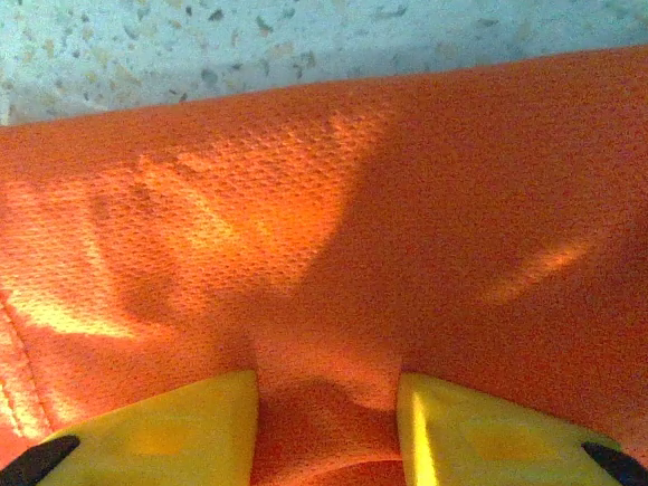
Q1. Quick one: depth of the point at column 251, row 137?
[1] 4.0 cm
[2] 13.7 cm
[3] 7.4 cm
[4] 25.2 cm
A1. [3] 7.4 cm

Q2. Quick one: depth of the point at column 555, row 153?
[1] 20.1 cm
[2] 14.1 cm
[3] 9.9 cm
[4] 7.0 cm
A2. [4] 7.0 cm

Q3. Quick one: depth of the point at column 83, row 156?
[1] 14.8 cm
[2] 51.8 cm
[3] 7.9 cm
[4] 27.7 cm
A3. [3] 7.9 cm

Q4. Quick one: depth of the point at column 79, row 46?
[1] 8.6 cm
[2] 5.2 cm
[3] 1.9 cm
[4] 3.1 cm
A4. [1] 8.6 cm

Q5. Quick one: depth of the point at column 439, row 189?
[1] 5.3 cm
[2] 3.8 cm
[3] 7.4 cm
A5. [3] 7.4 cm

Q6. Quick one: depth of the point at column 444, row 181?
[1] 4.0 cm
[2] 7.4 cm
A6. [2] 7.4 cm

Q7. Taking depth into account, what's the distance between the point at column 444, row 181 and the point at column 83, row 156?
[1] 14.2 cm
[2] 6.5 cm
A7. [2] 6.5 cm

